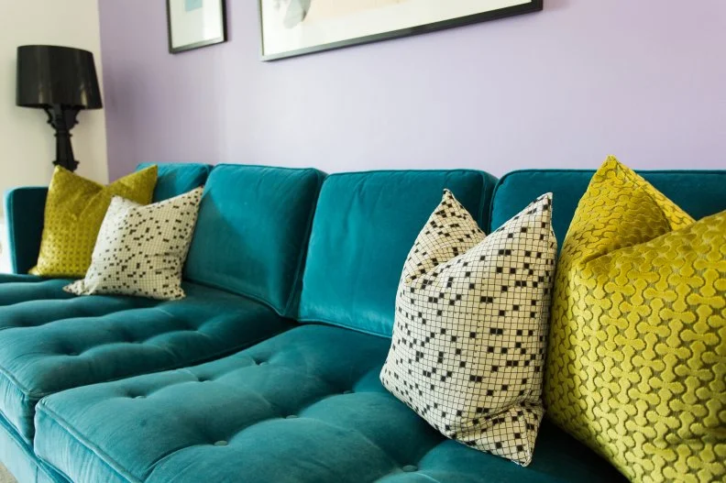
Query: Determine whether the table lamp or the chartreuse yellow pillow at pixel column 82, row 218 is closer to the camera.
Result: the chartreuse yellow pillow
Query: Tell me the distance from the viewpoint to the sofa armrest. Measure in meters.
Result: 3.0m
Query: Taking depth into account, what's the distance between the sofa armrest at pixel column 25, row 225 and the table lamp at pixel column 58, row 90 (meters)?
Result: 0.7m
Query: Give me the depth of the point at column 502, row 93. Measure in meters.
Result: 2.5m
